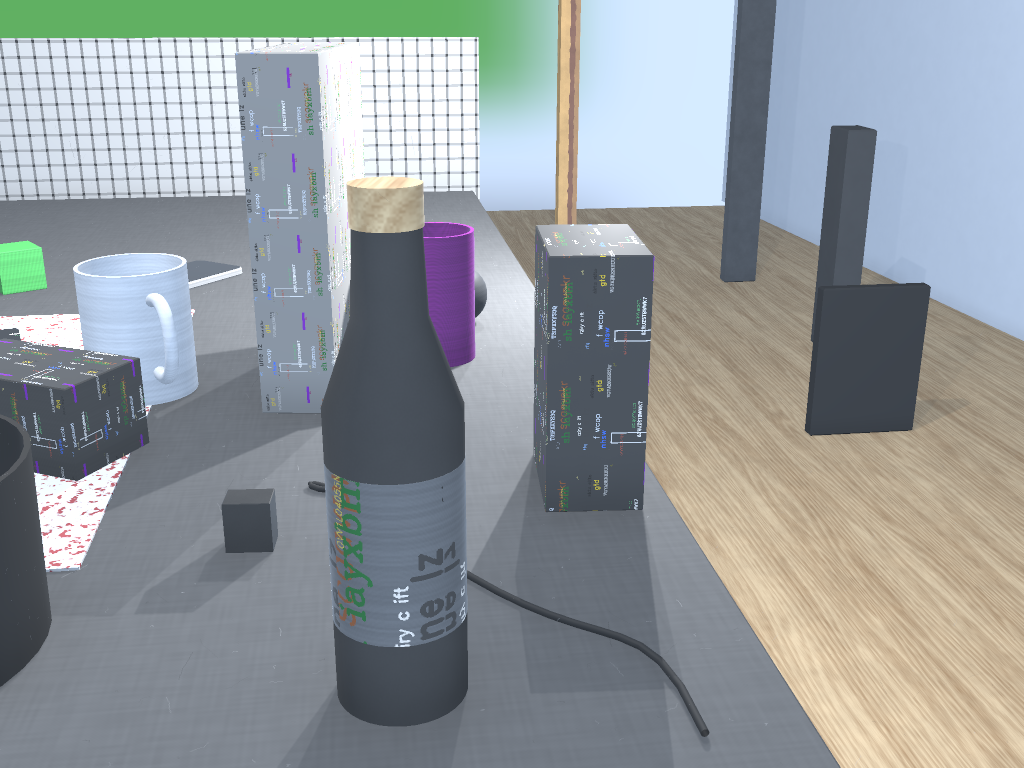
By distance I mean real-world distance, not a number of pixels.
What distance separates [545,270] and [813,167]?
4.250 meters

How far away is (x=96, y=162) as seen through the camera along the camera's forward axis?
1.720m

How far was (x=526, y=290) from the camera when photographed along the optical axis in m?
1.198

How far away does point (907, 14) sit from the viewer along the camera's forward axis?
3859 mm

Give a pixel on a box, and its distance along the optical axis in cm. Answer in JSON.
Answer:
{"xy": [591, 365], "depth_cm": 65.1}

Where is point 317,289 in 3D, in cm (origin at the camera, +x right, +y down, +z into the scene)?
(-14.2, -6.9, 81.0)

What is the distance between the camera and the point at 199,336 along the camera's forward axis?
1.034 metres

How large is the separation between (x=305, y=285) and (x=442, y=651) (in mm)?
399

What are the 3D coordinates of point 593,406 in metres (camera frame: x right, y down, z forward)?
(0.049, 0.013, 0.660)

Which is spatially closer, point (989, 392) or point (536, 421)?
point (536, 421)

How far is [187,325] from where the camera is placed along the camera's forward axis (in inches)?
34.13

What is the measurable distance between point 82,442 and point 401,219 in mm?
391

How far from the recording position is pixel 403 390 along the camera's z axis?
0.437 m

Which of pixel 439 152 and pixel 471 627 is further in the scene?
pixel 439 152

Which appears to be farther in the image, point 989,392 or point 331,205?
point 989,392

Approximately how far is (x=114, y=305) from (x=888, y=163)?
12.149 feet

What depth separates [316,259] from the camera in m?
0.803

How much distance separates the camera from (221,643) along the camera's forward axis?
54.3cm

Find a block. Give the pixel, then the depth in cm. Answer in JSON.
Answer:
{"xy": [250, 520], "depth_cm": 62.5}
